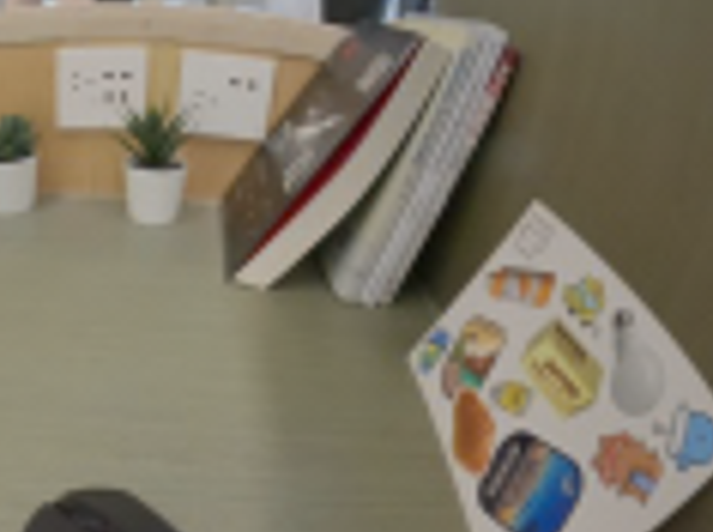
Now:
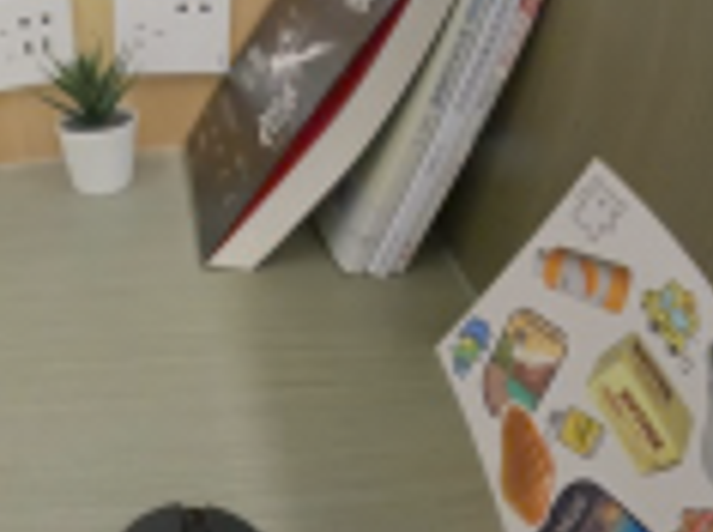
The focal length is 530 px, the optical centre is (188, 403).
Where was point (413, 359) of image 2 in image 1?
[388, 362]
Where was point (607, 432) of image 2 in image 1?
[535, 393]
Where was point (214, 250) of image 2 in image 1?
[236, 270]
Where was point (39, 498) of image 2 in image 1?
[81, 411]
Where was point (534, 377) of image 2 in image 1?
[480, 364]
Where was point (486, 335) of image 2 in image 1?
[446, 340]
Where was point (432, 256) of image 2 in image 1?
[412, 296]
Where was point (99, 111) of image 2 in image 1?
[159, 157]
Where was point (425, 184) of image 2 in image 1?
[407, 229]
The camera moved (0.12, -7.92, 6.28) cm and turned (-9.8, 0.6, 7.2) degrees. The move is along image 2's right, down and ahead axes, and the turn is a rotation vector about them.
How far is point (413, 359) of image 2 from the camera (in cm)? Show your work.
Same point in image 1: (388, 362)
Lens distortion: too large to triangulate
Estimated depth ≈ 27.3 cm
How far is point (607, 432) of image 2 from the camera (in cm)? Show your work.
Same point in image 1: (535, 393)
Lens distortion: too large to triangulate
Estimated depth ≈ 16.6 cm
